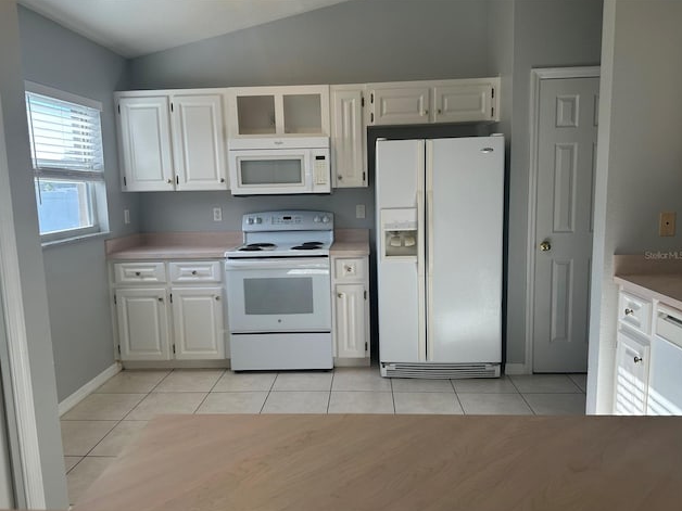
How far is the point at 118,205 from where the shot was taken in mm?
3609

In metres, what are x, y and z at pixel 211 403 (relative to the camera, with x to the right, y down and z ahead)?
(-0.84, 0.96, 3.01)

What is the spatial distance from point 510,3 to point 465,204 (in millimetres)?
1373

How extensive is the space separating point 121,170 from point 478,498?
3.62 m

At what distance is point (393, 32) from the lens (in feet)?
12.1

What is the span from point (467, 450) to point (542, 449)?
119 millimetres

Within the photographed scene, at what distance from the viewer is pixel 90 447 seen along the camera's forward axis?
2522 millimetres

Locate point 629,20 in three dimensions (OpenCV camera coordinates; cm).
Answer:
(129, -106, 209)

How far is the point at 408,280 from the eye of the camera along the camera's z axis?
10.5 feet

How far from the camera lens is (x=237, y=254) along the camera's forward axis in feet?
11.0

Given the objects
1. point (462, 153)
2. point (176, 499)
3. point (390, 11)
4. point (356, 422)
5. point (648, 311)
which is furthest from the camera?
point (390, 11)

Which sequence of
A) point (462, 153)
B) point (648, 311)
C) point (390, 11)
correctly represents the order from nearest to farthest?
point (648, 311) < point (462, 153) < point (390, 11)

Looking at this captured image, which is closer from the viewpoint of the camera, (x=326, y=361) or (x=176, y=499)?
(x=176, y=499)

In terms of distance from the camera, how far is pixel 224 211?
3.94 metres

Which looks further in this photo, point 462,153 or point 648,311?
point 462,153

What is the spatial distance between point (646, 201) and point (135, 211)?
11.7 ft

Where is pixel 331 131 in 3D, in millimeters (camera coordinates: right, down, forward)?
(-69, -929, 3483)

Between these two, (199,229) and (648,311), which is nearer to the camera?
(648,311)

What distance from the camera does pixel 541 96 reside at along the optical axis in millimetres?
3114

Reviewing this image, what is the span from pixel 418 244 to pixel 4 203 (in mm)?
2342

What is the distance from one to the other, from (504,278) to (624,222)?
1.19m

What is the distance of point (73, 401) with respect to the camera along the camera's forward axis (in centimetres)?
300

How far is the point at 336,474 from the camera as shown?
2.28 feet
